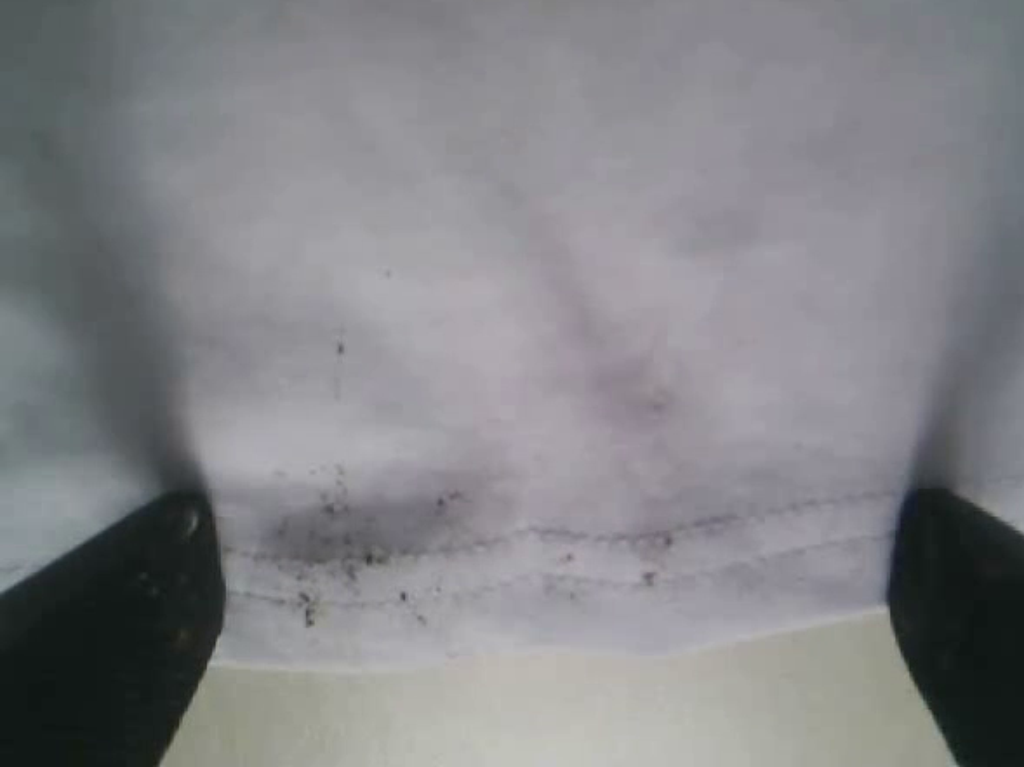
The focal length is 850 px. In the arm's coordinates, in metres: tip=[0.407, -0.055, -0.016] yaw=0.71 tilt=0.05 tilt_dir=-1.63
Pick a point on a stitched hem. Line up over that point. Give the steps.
Stitched hem: pixel (557, 578)
Where the gripper would land: (565, 546)
Error right in the picture ≈ -0.002 m
Error up in the picture ≈ -0.005 m
Picture right, in the arm's axes = (cos(yaw), sin(yaw)) = (cos(0.71), sin(0.71)) = (0.758, 0.652)
Picture up, in the arm's axes = (-sin(yaw), cos(yaw)) = (-0.652, 0.758)
Move = error right × picture right + error up × picture up = -0.002 × (0.758, 0.652) + (-0.005) × (-0.652, 0.758) = (0.002, -0.005) m
Target = tip + move = (0.407, -0.055) + (0.002, -0.005) = (0.409, -0.060) m
Length of the move = √(0.002² + (-0.005)²) = 0.005 m
Lined up before moving (within 0.02 m)? 0.005 < 0.02, so yes
